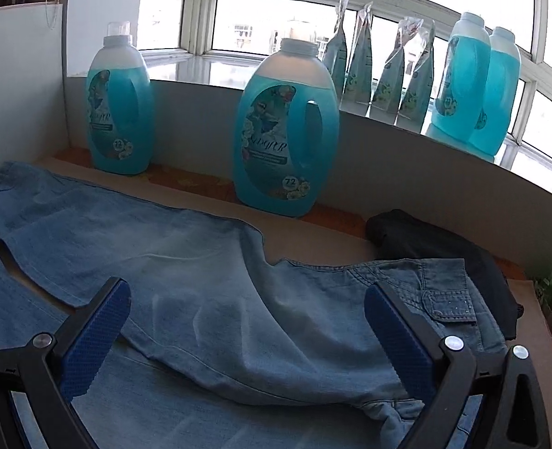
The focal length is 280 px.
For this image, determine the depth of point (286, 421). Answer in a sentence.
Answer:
Point (286, 421) appears at a camera distance of 20.0 cm.
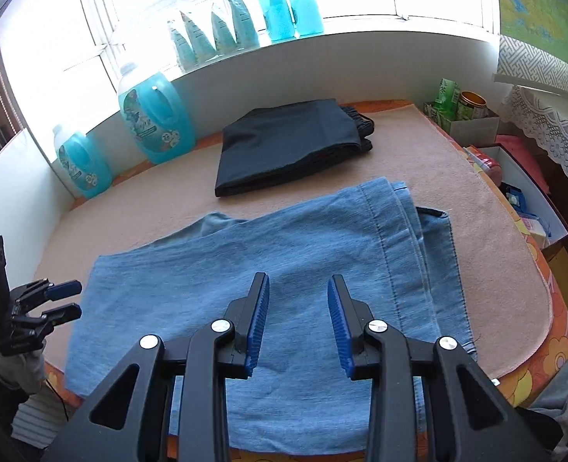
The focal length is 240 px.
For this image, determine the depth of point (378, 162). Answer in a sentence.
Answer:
Point (378, 162) appears at a camera distance of 34.2 cm.
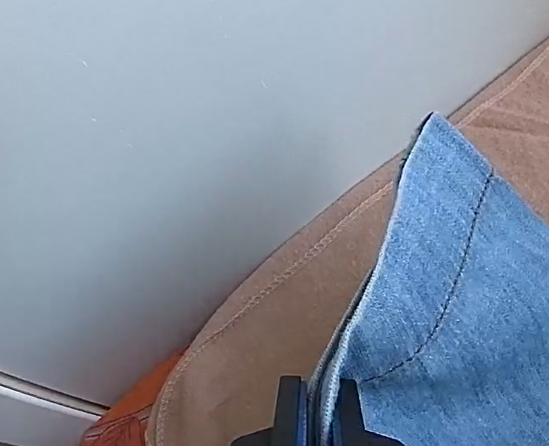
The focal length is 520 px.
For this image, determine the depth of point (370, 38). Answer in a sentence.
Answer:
Point (370, 38) appears at a camera distance of 21.1 cm.
